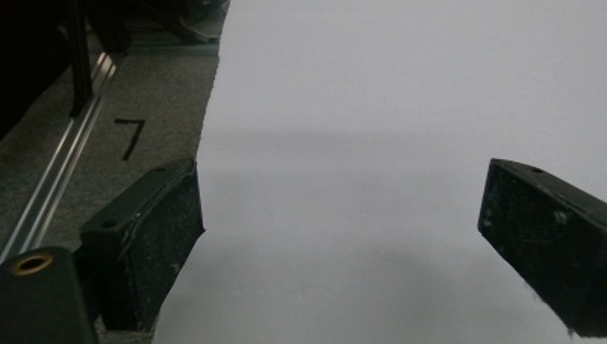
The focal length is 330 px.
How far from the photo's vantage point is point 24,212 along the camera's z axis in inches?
34.86

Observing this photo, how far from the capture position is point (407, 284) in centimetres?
12.6

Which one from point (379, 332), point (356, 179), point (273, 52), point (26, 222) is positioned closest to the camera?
point (379, 332)

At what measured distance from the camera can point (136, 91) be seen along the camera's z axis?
3.689 feet

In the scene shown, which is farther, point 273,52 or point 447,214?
point 273,52

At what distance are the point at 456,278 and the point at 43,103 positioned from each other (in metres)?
1.38

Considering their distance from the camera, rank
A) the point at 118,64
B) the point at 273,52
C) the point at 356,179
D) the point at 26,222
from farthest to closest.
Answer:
the point at 118,64 → the point at 26,222 → the point at 273,52 → the point at 356,179

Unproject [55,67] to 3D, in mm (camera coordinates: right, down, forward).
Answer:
(-715, -301, 945)

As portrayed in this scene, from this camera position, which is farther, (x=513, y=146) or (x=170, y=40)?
(x=170, y=40)

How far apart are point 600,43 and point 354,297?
0.23 meters

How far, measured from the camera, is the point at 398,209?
144 mm

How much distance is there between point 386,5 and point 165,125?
0.94 m

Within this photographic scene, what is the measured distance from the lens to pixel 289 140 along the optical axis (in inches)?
6.58

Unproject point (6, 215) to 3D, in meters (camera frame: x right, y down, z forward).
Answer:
(-0.790, 0.117, 0.881)

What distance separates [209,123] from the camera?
6.88 inches

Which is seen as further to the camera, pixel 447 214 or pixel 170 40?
pixel 170 40

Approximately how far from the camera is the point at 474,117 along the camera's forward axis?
0.569 feet

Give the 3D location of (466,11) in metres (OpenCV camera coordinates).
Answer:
(0.116, -0.114, 0.230)

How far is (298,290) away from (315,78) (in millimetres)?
121

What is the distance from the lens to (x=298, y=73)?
0.20 metres

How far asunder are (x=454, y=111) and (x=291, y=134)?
0.293 ft

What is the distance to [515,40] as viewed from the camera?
0.690 ft

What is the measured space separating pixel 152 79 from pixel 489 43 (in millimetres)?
1175
